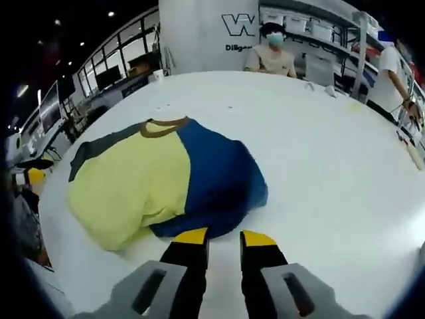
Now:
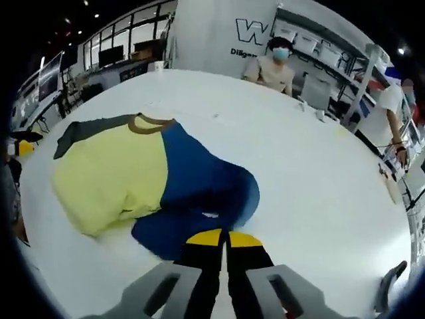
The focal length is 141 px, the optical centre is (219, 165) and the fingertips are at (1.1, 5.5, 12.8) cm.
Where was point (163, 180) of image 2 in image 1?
[188, 176]
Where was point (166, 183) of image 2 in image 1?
[192, 179]
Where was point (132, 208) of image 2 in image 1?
[153, 212]
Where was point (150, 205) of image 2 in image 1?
[174, 206]
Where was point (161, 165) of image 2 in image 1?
[182, 162]
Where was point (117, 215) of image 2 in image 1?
[139, 223]
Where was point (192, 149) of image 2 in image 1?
[212, 141]
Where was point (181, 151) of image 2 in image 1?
[201, 144]
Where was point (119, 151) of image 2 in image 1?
[135, 158]
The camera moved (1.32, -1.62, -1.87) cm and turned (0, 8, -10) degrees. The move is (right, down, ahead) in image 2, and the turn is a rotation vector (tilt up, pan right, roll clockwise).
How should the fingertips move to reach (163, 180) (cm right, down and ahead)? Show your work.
Same point in image 1: (188, 176)
Lens distortion: small
Without the rotation = (188, 176) rotated by (0, -8, 10) degrees = (165, 169)
Shift in y = 169 - 180 = -11 px
Pixels from centre = 169 - 165 = 4 px
Depth = (focal length * move down - pixels from centre * move ahead) / shift = (141 * (-1.62) - 4 * (-1.87)) / (-11) = (-228.42 - (-7.48)) / (-11) = -220.94 / (-11) = 20.1 cm
Right of the camera ~ -8.5 cm
Down from the camera ~ 2.2 cm
From the fingertips = (right, down, depth) - fingertips = (-8.5, 2.2, 20.1) - (1.1, 5.5, 12.8) = (-9.6, -3.3, 7.3) cm
Between the fingers? no
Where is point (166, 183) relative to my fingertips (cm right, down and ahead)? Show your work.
Same point in image 1: (192, 179)
Lens distortion: small
Without the rotation = (192, 179) rotated by (0, -8, 10) degrees = (169, 173)
Shift in y = 173 - 183 = -10 px
Pixels from centre = 173 - 165 = 8 px
Depth = (focal length * move down - pixels from centre * move ahead) / shift = (141 * (-1.62) - 8 * (-1.87)) / (-10) = (-228.42 - (-14.96)) / (-10) = -213.46 / (-10) = 21.3 cm
Right of the camera ~ -8.5 cm
Down from the camera ~ 2.9 cm
From the fingertips = (right, down, depth) - fingertips = (-8.5, 2.9, 21.3) - (1.1, 5.5, 12.8) = (-9.6, -2.6, 8.5) cm
Between the fingers? no
